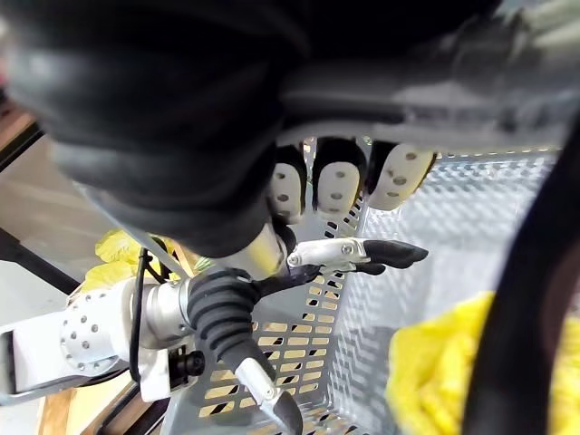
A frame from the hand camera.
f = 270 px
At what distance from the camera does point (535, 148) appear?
2.3 inches
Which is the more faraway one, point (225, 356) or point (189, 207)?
Point (225, 356)
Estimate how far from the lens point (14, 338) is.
8.5 inches
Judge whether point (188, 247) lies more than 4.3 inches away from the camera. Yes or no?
No
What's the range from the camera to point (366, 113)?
2.4 inches
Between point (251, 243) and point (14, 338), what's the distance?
10.1 inches
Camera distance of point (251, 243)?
3.4 inches
